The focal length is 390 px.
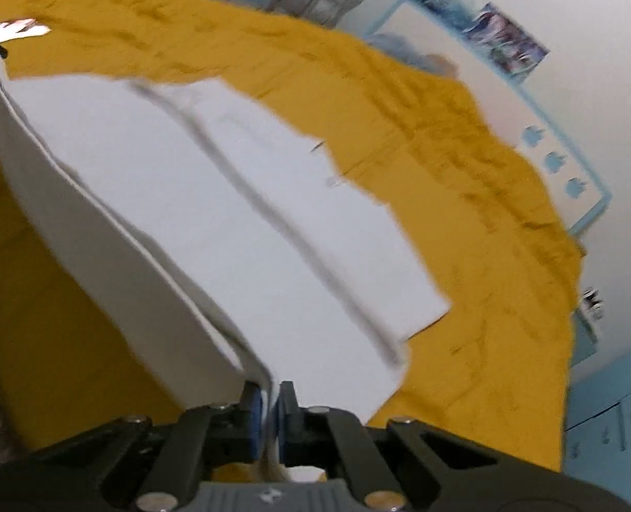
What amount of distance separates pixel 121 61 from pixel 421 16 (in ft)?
6.42

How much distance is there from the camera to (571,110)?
158.6 centimetres

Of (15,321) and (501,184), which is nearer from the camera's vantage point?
(15,321)

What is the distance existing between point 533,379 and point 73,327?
0.75 metres

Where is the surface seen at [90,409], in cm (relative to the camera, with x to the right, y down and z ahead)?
(-15.0, 10.1, 21.4)

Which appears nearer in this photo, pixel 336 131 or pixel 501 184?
pixel 336 131

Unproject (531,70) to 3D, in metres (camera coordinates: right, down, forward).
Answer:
(1.152, -1.000, 1.654)

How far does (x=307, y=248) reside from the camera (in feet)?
1.49

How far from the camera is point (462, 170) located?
1.23 metres

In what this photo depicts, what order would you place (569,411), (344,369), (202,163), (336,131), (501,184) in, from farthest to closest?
(569,411) > (501,184) > (336,131) > (202,163) > (344,369)

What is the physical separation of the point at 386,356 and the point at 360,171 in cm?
44.1

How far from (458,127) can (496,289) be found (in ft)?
3.16

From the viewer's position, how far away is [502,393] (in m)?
0.54

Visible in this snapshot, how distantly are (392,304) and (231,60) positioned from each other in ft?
2.11

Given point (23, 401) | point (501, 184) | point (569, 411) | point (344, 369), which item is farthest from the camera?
point (569, 411)

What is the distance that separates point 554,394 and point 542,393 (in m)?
0.09

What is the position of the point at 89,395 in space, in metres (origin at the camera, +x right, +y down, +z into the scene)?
(-0.151, 0.092, 0.218)

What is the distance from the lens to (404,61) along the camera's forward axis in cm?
159.8

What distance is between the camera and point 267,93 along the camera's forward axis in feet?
2.48

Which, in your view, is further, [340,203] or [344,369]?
[340,203]

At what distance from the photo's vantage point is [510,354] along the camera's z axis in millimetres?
635

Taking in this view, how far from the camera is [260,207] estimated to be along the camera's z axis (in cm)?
45.1

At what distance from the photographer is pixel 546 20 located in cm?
151.8
